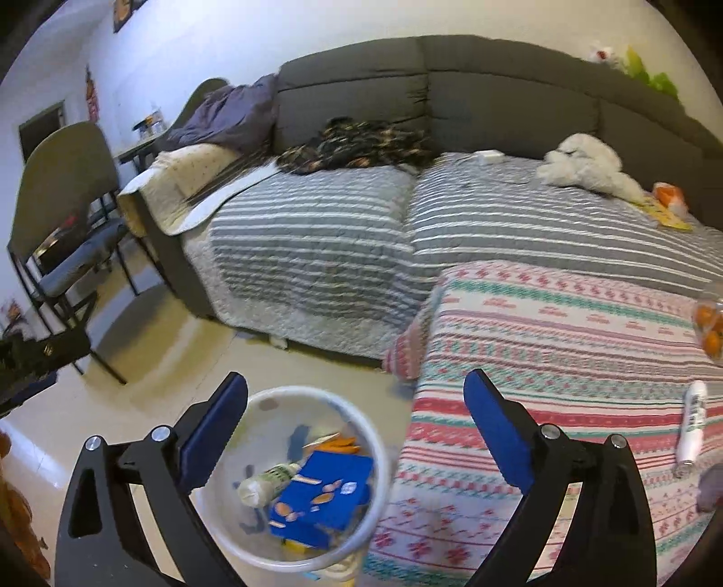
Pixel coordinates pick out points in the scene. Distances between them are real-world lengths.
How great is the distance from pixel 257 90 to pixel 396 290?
3.023 feet

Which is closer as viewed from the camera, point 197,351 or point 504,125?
point 504,125

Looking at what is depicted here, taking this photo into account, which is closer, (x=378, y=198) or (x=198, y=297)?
(x=378, y=198)

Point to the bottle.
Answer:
(691, 422)

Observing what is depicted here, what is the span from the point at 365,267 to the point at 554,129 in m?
0.73

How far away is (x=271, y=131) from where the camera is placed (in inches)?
32.40

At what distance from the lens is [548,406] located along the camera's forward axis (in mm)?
196

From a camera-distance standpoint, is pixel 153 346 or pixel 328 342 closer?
pixel 328 342

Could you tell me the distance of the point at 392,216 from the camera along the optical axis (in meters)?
0.42

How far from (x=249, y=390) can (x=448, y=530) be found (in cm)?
59.7

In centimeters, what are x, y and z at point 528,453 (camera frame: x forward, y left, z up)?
(5.9, -4.9, -4.4)

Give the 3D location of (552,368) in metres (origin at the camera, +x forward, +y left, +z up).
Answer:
(0.223, -0.198, -0.070)

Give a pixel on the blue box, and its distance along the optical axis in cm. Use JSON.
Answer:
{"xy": [323, 494], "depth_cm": 19.8}

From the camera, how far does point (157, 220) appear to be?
1.816ft

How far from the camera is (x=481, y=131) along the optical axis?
0.65 m

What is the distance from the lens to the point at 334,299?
507 millimetres

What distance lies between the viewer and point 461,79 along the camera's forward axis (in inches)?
23.98

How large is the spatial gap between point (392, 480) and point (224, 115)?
104.0 cm

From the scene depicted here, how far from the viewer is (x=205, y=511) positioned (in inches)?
6.69
